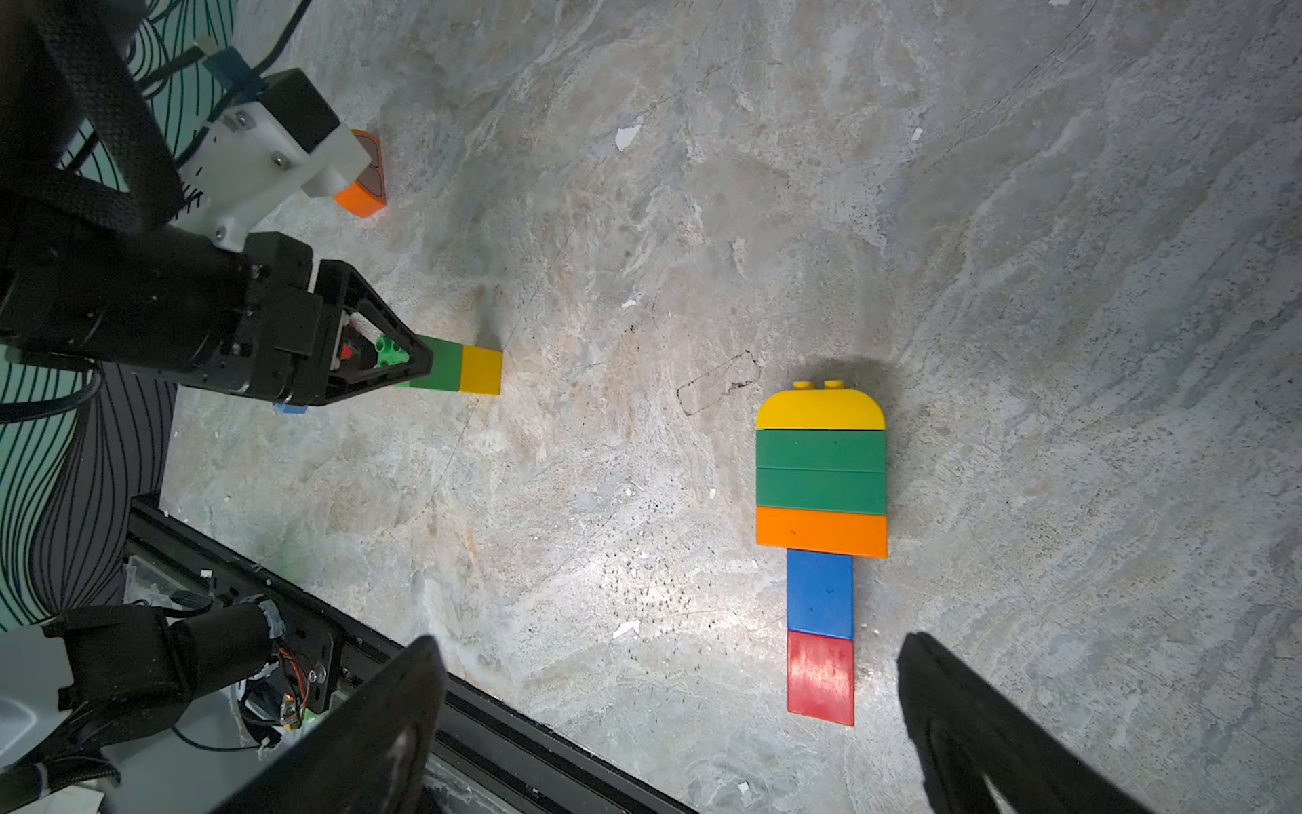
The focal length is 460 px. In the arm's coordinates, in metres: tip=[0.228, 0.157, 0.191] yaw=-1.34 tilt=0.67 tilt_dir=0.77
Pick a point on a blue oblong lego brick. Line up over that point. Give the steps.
Blue oblong lego brick: pixel (820, 574)
Spot straight below the gripper: (776, 536)
Error right in the image ≈ 0.022 m
Error up in the image ≈ -0.016 m
Image right, in the arm's axes = (cos(yaw), sin(yaw)) = (cos(-1.34), sin(-1.34)) = (0.229, -0.973)
Image up, in the arm's axes = (-sin(yaw), cos(yaw)) = (0.973, 0.229)
Move = error right · image right + error up · image up = 0.022 · (0.229, -0.973) + (-0.016) · (0.973, 0.229) = (-0.011, -0.025) m
New position = tip + move = (0.228, 0.157) + (-0.011, -0.025) = (0.217, 0.132) m
Length of the move = √((-0.011)² + (-0.025)²) = 0.027 m
Lined up before the move (within 0.02 m)? 0.027 ≥ 0.02, so no
